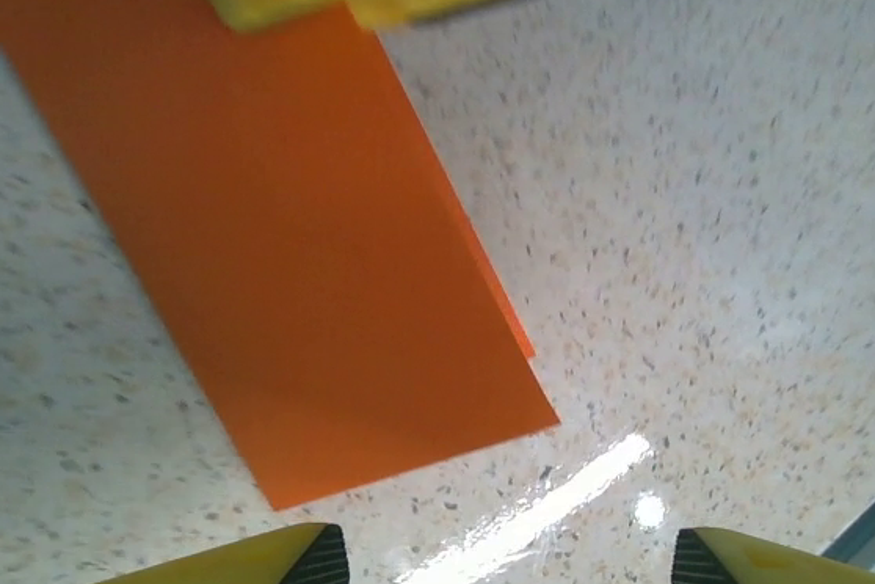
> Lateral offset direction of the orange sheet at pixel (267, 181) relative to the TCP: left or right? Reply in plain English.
Should be left.
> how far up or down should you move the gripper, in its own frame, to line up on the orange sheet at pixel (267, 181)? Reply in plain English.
I'd say 4.1 centimeters up.
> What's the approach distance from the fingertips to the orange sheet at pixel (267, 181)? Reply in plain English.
6.7 centimeters forward.
